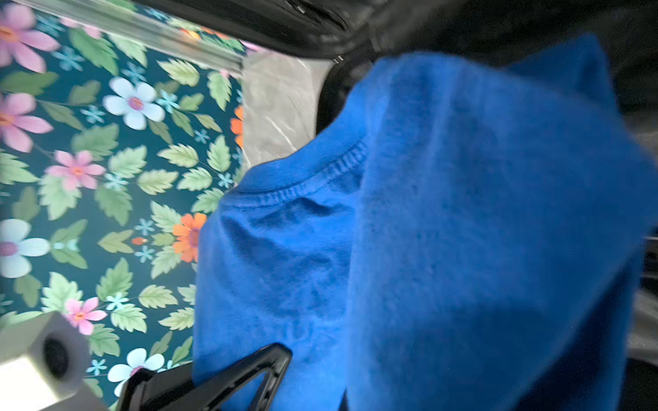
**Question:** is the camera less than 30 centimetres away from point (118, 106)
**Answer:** No

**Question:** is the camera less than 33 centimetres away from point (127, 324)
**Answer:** No

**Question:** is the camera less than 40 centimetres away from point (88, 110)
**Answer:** No

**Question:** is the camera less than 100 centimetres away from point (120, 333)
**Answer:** Yes

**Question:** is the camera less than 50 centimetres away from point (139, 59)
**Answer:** No

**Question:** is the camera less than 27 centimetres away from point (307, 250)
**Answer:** Yes

